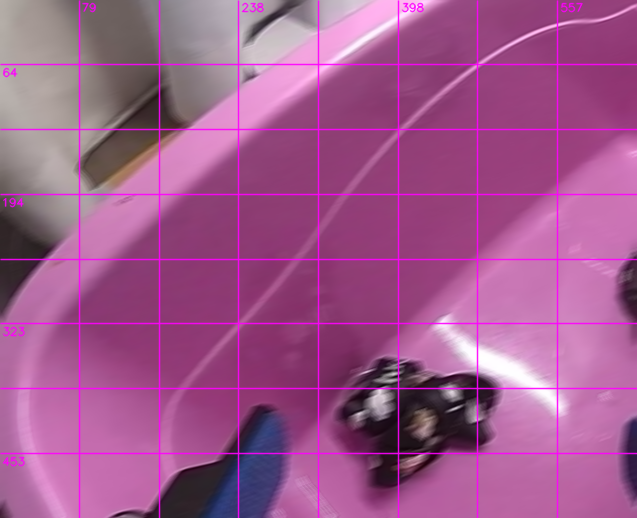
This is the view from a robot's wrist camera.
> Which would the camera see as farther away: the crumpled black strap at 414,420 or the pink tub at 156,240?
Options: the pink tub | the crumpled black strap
the crumpled black strap
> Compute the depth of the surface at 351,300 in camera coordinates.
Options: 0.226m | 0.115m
0.226m
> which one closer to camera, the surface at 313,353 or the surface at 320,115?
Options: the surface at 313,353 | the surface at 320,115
the surface at 320,115
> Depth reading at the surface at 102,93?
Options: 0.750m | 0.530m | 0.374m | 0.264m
0.374m
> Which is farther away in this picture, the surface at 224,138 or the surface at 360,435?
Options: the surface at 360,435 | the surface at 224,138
the surface at 360,435
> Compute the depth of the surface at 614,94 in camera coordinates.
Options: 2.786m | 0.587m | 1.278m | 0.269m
0.269m
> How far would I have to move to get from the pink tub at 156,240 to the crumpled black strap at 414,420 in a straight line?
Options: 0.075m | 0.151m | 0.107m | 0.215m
0.151m
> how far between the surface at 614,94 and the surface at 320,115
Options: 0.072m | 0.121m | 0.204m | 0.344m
0.204m
